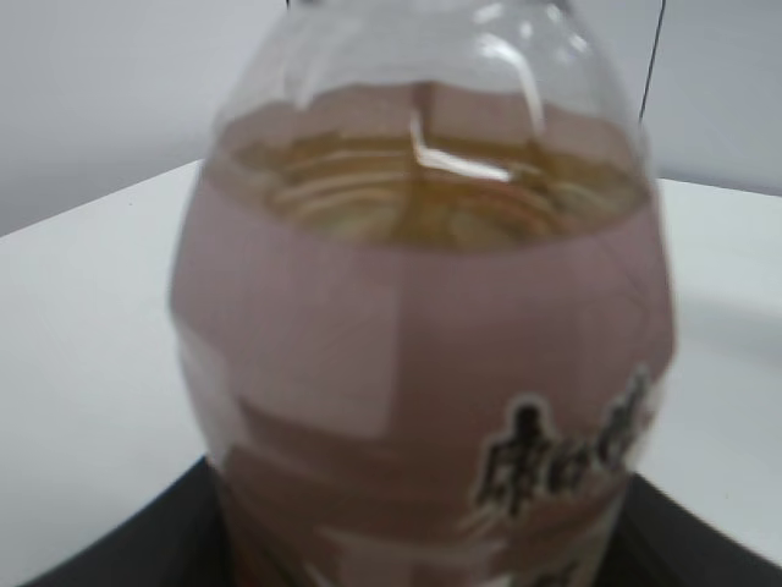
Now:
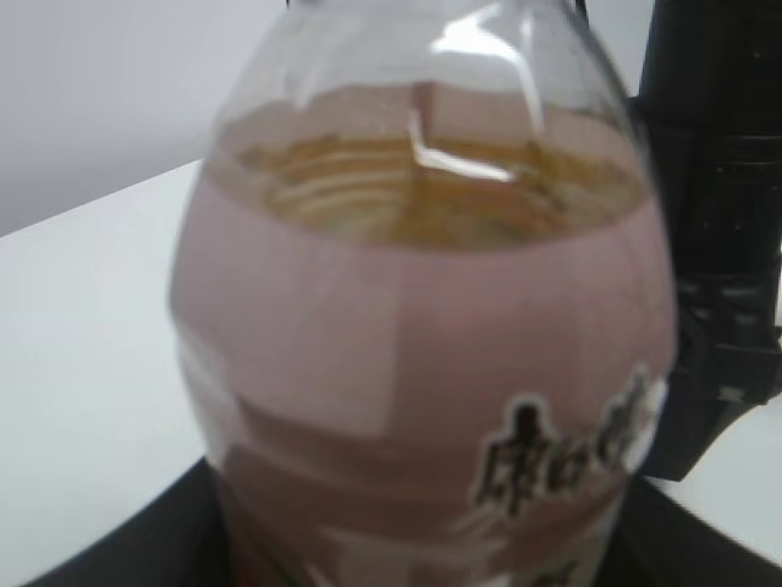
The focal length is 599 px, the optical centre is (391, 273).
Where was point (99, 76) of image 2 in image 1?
[100, 75]
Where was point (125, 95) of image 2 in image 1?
[126, 95]
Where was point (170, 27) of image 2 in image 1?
[171, 27]
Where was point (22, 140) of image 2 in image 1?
[23, 139]
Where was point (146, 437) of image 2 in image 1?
[145, 435]
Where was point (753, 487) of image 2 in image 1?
[756, 487]
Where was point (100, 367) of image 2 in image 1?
[100, 366]
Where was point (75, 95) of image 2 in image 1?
[75, 95]
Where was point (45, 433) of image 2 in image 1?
[44, 432]
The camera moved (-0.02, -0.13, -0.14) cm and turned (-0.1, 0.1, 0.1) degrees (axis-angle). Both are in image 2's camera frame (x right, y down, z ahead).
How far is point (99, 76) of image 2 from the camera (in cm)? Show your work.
Match in image 1: (100, 75)
Lens distortion: small
With the camera's turn undone = (100, 75) rotated by (0.1, -0.1, -0.1) degrees = (98, 74)
Parallax in y = 74 - 76 = -2 px, too small to triangulate
Estimated depth ≈ 53.0 cm
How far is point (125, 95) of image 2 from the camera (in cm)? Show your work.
Match in image 1: (126, 95)
Lens distortion: small
With the camera's turn undone = (126, 95) rotated by (0.1, -0.1, -0.1) degrees = (124, 94)
Parallax in x = 124 - 125 = -1 px, too small to triangulate
Estimated depth ≈ 55.3 cm
